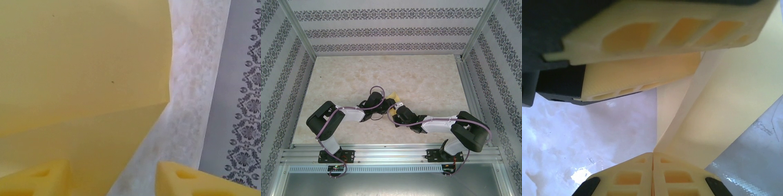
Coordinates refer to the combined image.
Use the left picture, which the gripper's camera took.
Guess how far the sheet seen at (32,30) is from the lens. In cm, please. 12.5
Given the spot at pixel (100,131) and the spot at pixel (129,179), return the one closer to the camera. spot at pixel (100,131)
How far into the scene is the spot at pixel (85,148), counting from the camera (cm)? 18.8
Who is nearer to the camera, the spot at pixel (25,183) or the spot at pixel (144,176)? spot at pixel (25,183)
